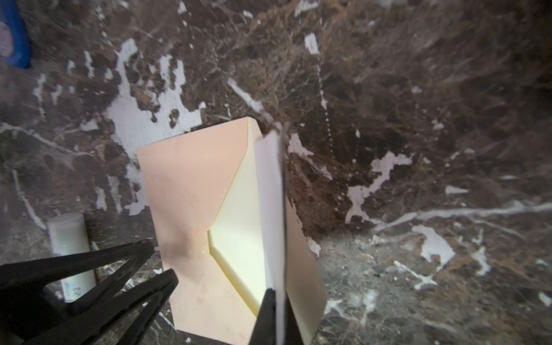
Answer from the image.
(1) From the wrist camera's view, if the gripper slides right, is it moving toward or away from the envelope near <200, 167>?
Solution: away from
(2) Turn the image a quarter turn counterclockwise. Which of the white plastic glue stick near <66, 225> or the envelope near <200, 167> would then be further left?
Solution: the envelope
(3) To stop the white plastic glue stick near <66, 225> from being pushed sideways into the envelope near <200, 167>, which side of the white plastic glue stick near <66, 225> should a stopper go on, right or left, as the camera sees it?
Solution: right
(4) Sweeping upward from the bottom border of the picture, would the envelope near <200, 167> be reached before the white plastic glue stick near <66, 225>?
Solution: no
(5) Sideways bump of the white plastic glue stick near <66, 225> with the gripper: trailing edge is right or left, camera view?
Solution: right
